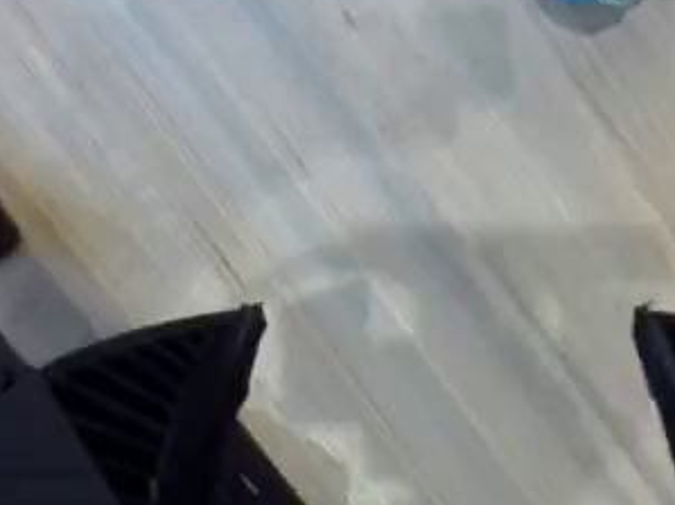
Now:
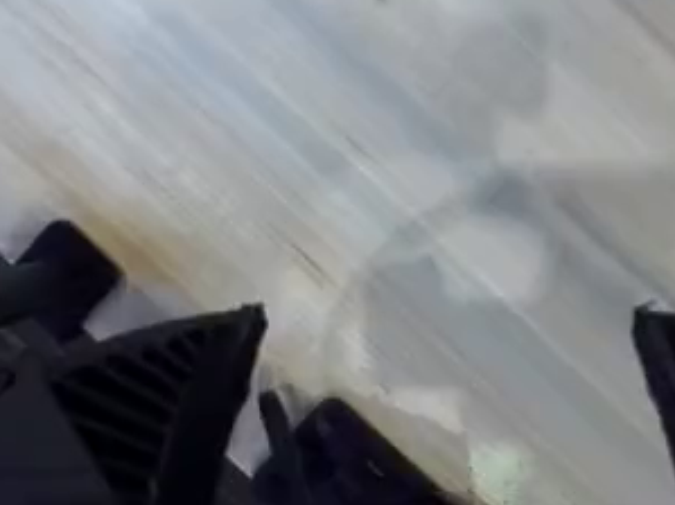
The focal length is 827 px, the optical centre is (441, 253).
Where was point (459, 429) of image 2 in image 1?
[341, 455]
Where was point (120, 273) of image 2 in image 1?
[20, 239]
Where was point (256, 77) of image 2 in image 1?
[210, 71]
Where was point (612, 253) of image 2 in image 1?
[523, 312]
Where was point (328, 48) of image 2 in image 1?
[289, 59]
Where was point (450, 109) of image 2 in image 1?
[397, 144]
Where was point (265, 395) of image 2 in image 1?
hidden
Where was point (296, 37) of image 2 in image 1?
[260, 41]
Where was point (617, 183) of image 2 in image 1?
[540, 247]
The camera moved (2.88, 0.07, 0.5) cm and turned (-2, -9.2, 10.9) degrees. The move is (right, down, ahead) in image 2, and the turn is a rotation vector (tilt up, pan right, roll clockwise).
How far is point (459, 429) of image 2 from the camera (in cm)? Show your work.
Same point in image 1: (341, 455)
Lens distortion: small
Without the rotation = (341, 455) rotated by (2, 9.2, -10.9) degrees = (511, 427)
Disparity in x = 511 - 459 = 52 px
Pixels from centre = 511 - 441 = 70 px
Depth = (focal length · move right - pixels from centre · move ahead) / disparity = (827 · 2.88 - 70 · 0.5) / 52 = (2381.76 - 35) / 52 = 2346.76 / 52 = 45.1 cm
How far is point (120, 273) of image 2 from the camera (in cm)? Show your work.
Same point in image 1: (20, 239)
Lens distortion: small
Without the rotation = (20, 239) rotated by (2, 9.2, -10.9) degrees = (177, 275)
Disparity in x = 177 - 120 = 57 px
Pixels from centre = 177 - 441 = -264 px
Depth = (focal length · move right - pixels from centre · move ahead) / disparity = (827 · 2.88 - (-264) · 0.5) / 57 = (2381.76 - (-132)) / 57 = 2513.76 / 57 = 44.1 cm
